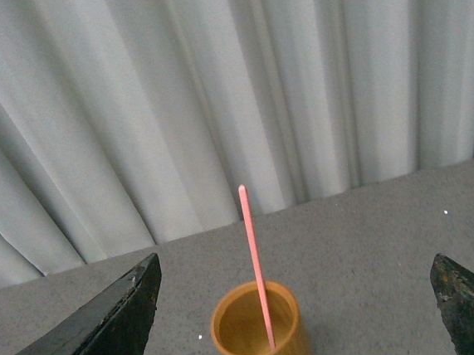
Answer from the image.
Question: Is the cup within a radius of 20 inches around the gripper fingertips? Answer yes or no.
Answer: yes

